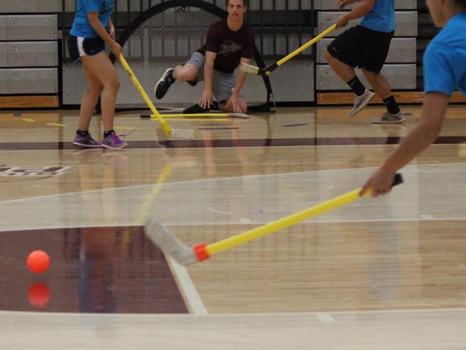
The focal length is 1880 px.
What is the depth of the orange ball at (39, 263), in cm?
657.2
